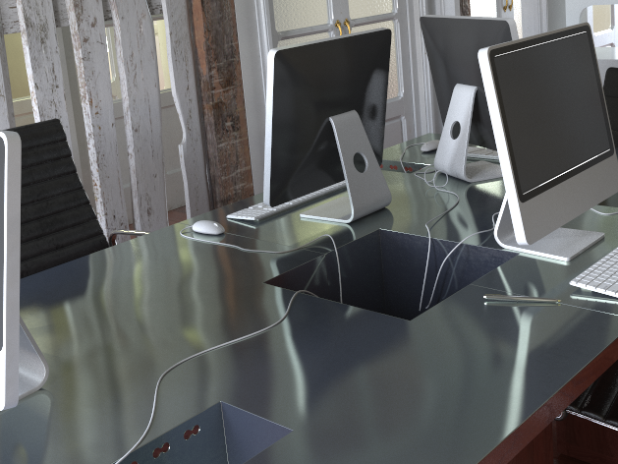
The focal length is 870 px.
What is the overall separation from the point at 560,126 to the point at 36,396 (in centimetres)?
122

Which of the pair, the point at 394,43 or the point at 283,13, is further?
the point at 394,43

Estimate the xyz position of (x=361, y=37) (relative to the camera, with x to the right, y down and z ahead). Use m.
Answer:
(0.14, -0.53, 2.33)

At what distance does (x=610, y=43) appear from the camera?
20.5 ft

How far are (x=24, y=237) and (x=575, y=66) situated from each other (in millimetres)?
1573

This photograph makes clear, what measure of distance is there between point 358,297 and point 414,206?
34 centimetres

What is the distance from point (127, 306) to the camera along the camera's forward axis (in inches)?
74.5

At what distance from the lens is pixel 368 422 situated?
1358 millimetres

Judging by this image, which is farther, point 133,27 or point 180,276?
point 133,27

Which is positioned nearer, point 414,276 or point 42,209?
point 414,276

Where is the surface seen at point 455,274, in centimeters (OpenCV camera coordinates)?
(35, 10, 213)

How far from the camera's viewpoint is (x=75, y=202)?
2.63 m

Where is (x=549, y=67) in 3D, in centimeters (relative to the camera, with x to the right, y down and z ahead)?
(54, -37, 191)

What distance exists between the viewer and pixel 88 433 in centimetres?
140

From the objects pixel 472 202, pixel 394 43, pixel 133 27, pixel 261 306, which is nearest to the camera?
pixel 261 306

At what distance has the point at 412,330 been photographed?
1.65 meters

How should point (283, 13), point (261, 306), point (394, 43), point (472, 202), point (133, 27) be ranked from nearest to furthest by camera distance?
point (261, 306)
point (472, 202)
point (133, 27)
point (283, 13)
point (394, 43)

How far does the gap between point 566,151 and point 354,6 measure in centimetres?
234

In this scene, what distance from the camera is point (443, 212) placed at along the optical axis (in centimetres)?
232

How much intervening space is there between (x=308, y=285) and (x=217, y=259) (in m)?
0.24

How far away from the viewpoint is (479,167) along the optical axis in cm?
272

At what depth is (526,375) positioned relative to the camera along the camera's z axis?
1.45 metres

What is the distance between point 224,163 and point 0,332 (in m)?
2.25
